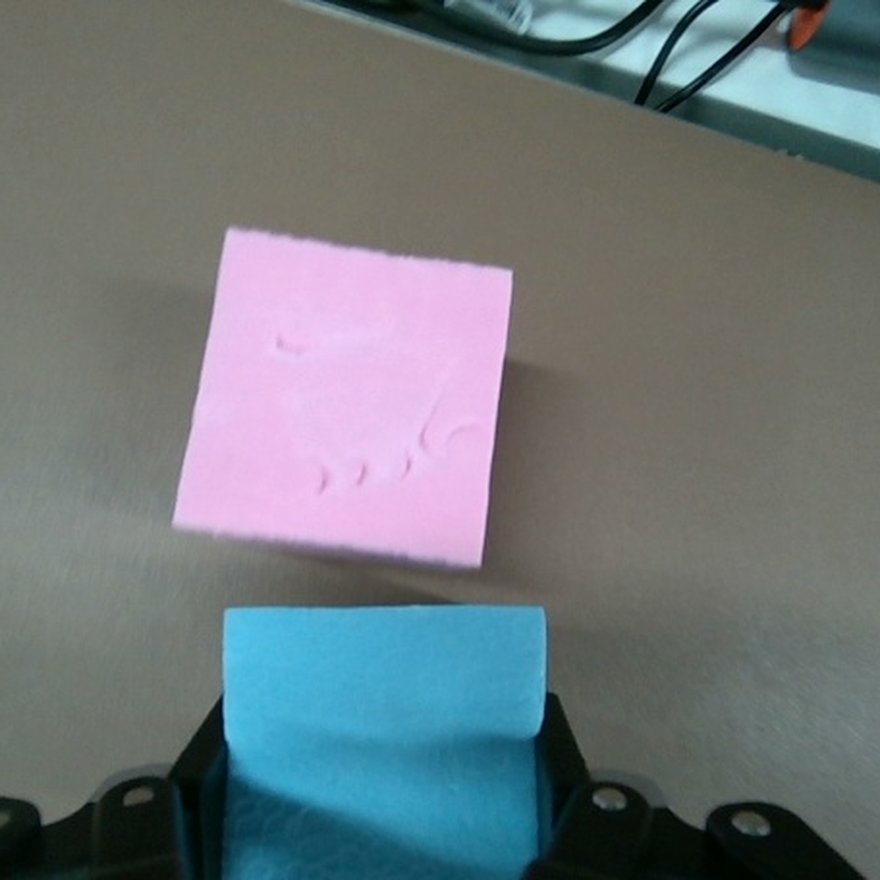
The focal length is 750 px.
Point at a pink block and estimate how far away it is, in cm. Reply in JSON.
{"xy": [348, 402], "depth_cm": 15.3}
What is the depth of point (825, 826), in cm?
20.3
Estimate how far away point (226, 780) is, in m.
0.13
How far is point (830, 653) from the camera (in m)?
0.21
